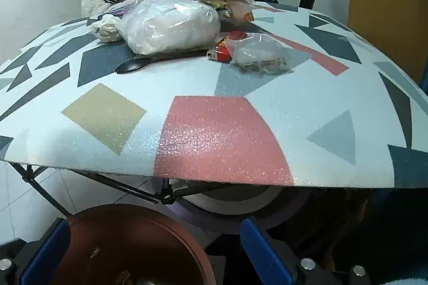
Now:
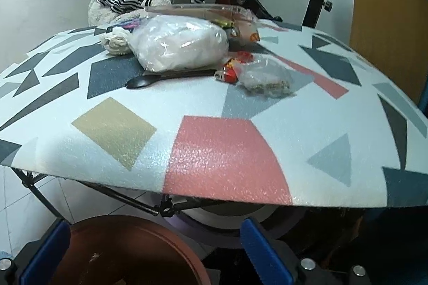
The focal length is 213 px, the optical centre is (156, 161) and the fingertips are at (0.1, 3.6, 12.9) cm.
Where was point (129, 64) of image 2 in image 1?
[120, 50]
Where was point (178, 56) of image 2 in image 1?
[168, 37]
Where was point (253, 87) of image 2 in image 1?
[247, 64]
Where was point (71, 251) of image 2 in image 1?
[72, 248]
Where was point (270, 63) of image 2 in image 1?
[263, 39]
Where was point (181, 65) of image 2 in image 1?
[171, 46]
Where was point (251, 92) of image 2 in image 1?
[246, 69]
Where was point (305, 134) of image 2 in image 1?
[304, 111]
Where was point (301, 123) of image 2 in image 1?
[299, 99]
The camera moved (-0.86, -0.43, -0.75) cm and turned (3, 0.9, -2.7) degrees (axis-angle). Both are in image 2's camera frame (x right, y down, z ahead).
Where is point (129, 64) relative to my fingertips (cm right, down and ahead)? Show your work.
Same point in image 1: (120, 50)
Lens distortion: too large to triangulate
Depth by eye ≈ 27.1 cm
Right of the camera ≈ -3.7 cm
Down from the camera ≈ -13.3 cm
Offset = (right, down, depth) - fingertips = (-3.7, -13.3, 27.1) - (0.1, 3.6, 12.9) = (-3.8, -16.9, 14.2) cm
Between the fingers? no
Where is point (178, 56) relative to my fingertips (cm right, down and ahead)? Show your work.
Same point in image 1: (168, 37)
Lens distortion: too large to triangulate
Depth by eye ≈ 20.0 cm
Right of the camera ≈ 2.3 cm
Down from the camera ≈ -10.8 cm
Offset = (right, down, depth) - fingertips = (2.3, -10.8, 20.0) - (0.1, 3.6, 12.9) = (2.2, -14.4, 7.1) cm
Between the fingers? no
